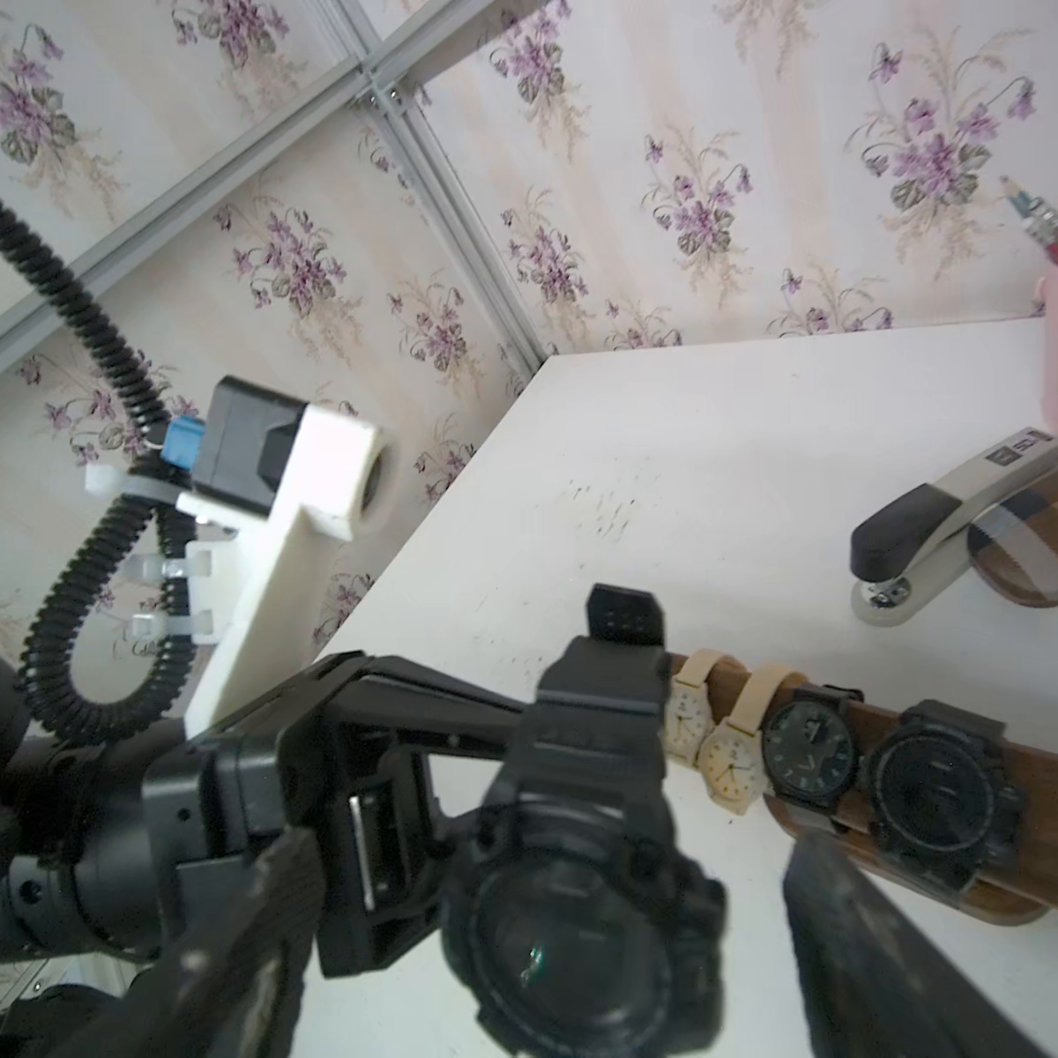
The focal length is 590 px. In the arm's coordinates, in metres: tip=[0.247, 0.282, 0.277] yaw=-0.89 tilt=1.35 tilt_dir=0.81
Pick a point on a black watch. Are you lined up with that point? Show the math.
Black watch: at (560, 925)
Spot straight below the gripper: (566, 879)
Error right in the image ≈ -0.005 m
Error up in the image ≈ -0.004 m
Image right, in the arm's axes = (cos(yaw), sin(yaw)) = (cos(-0.89), sin(-0.89)) = (0.629, -0.777)
Image up, in the arm's axes = (-sin(yaw), cos(yaw)) = (0.777, 0.629)
Move = error right · image right + error up · image up = -0.005 · (0.629, -0.777) + (-0.004) · (0.777, 0.629) = (-0.006, 0.001) m
Target = tip + move = (0.247, 0.282) + (-0.006, 0.001) = (0.241, 0.283) m
Distance to move = √((-0.006)² + 0.001²) = 0.006 m
Lined up (within 0.02 m)? 0.006 < 0.02, so yes
